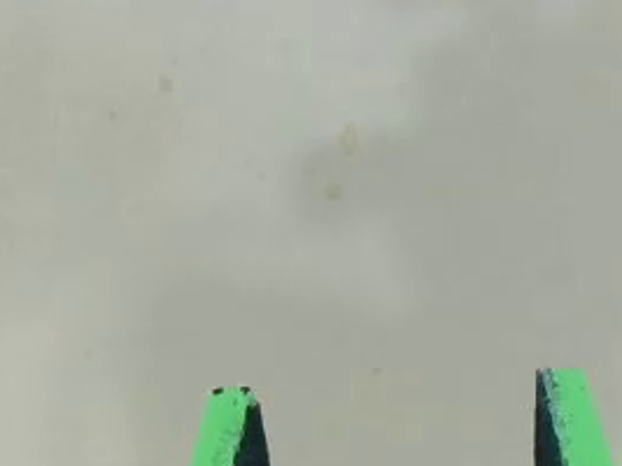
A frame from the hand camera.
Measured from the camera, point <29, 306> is 37.4 centimetres away.
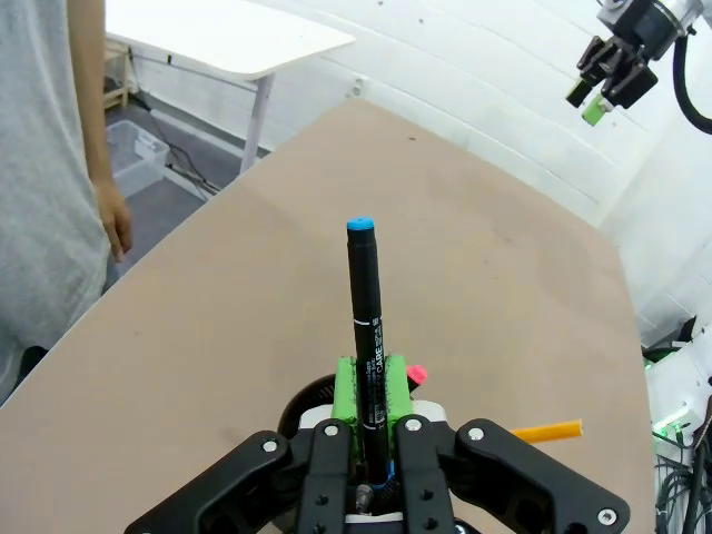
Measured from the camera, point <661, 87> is 115.3 centimetres away.
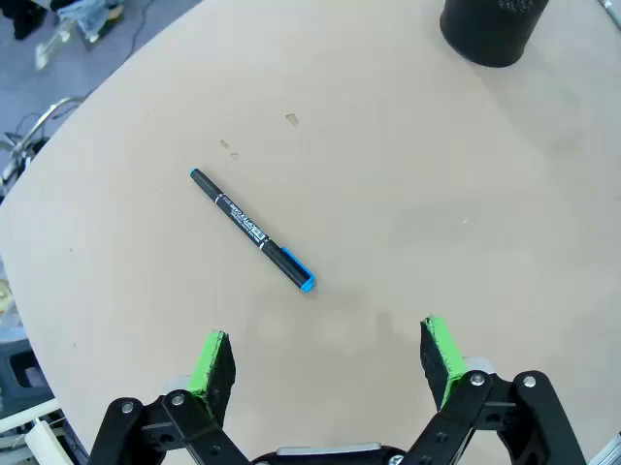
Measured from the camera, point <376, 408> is 23.2 centimetres away.
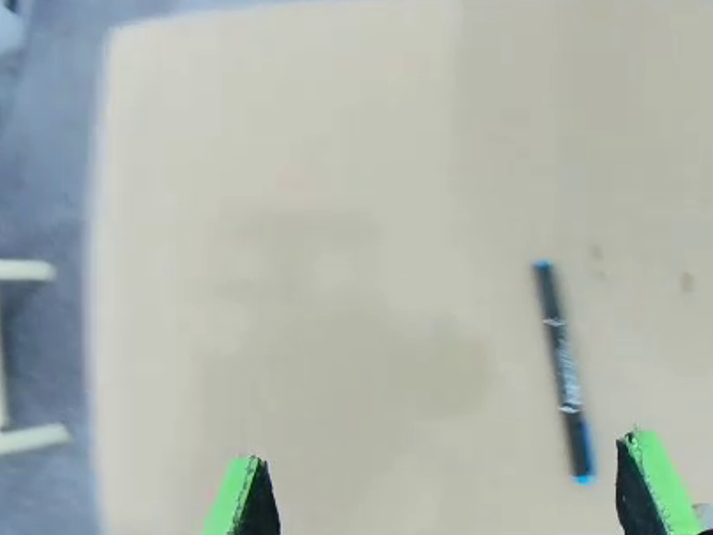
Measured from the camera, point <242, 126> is 39.0 centimetres away.
